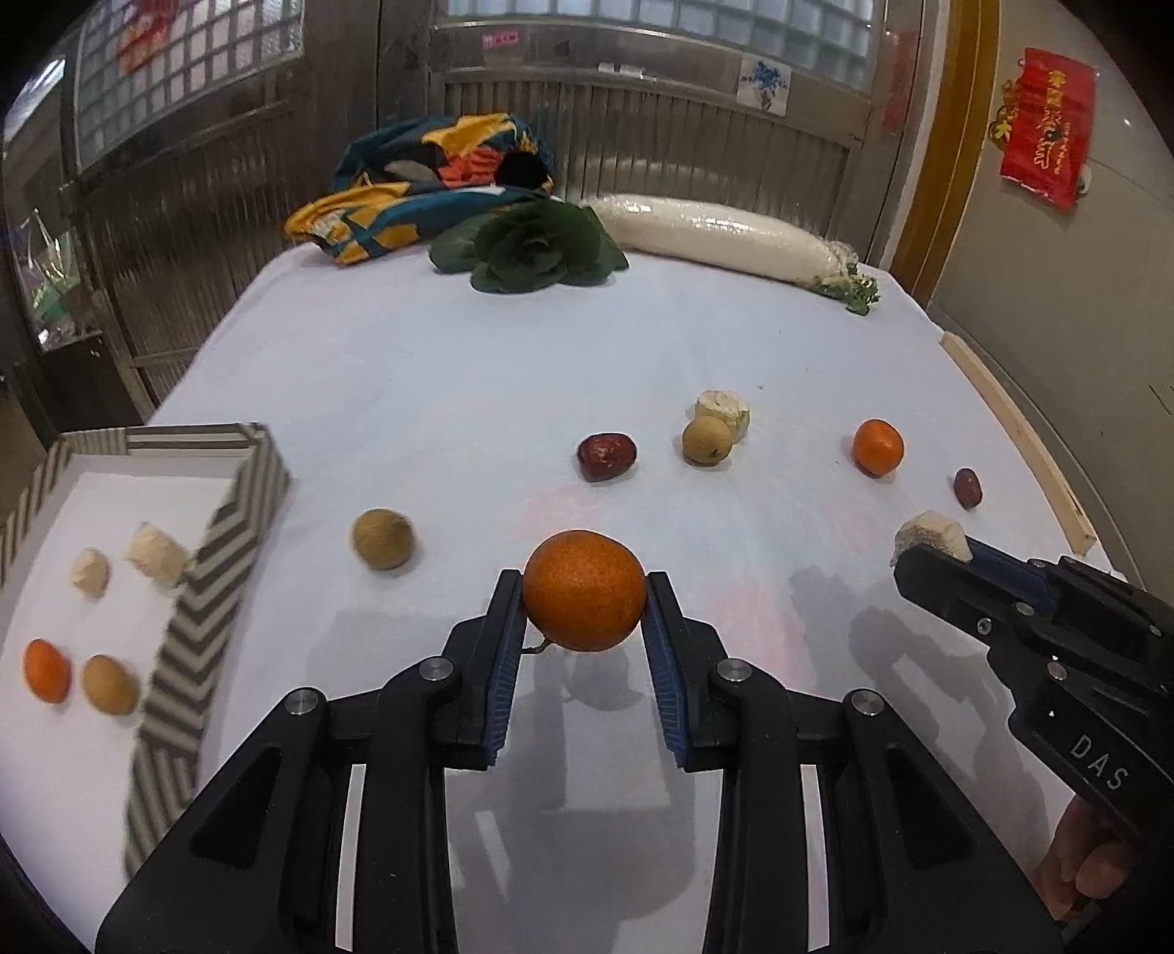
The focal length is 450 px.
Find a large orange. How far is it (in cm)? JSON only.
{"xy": [580, 581], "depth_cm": 10.0}
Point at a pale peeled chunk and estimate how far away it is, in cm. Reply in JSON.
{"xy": [723, 405], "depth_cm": 23.6}
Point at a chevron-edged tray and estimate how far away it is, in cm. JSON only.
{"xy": [205, 604], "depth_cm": 12.2}
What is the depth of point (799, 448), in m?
0.243
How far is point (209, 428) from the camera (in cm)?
16.8
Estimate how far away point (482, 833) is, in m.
0.107
